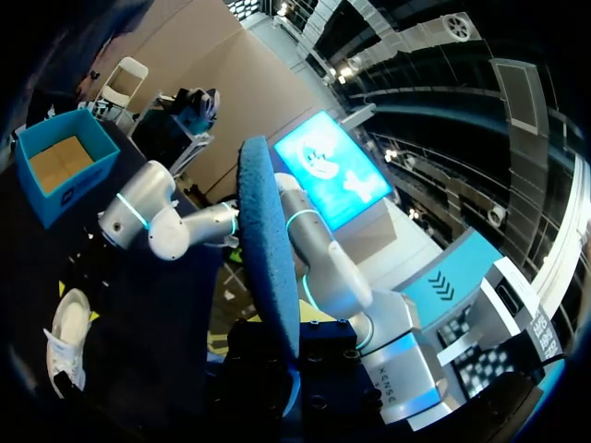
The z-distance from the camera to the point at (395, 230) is 3.0 meters.
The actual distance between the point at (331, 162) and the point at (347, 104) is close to 5.6 meters.
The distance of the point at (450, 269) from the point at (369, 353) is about 1.9 meters.
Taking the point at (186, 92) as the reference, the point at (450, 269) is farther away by 0.3 meters.
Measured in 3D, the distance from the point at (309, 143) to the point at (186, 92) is 1.3 meters.
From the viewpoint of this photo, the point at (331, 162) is 1.7 meters away.
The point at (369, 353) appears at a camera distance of 0.4 meters.
